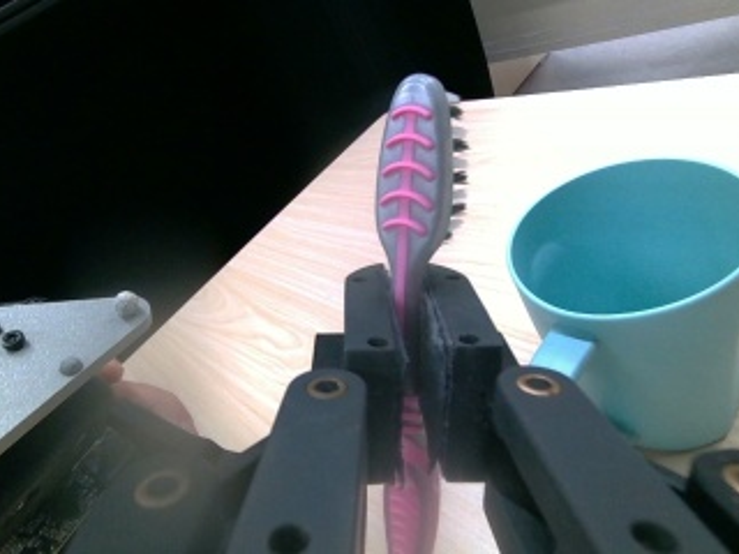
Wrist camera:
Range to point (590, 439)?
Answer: About 6.1 cm from the camera.
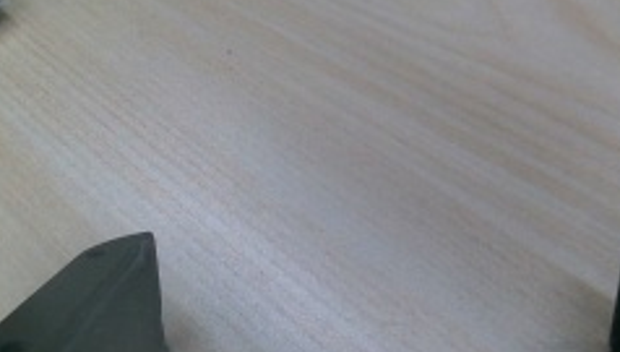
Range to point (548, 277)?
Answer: About 10.5 cm from the camera.
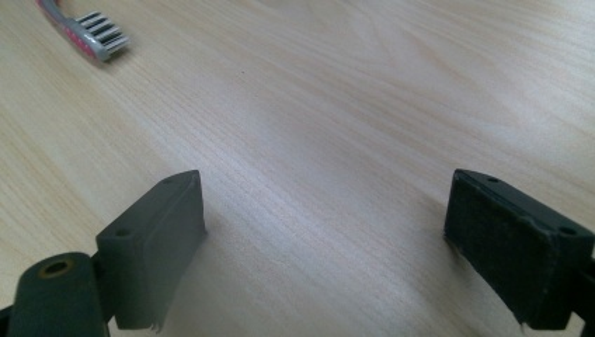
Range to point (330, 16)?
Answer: About 15.3 cm from the camera.
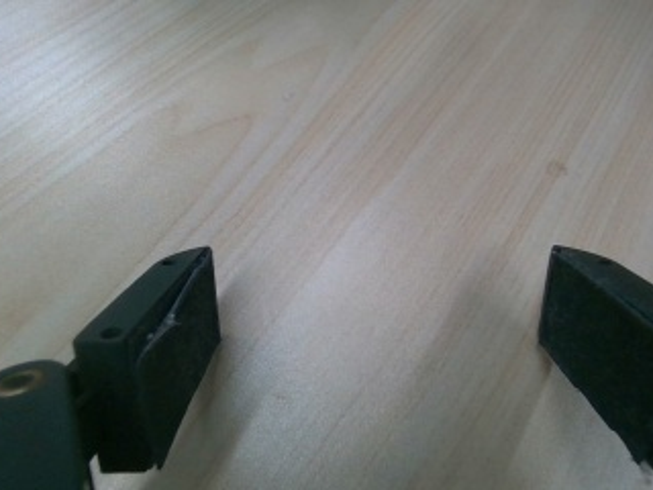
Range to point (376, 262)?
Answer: About 11.7 cm from the camera.
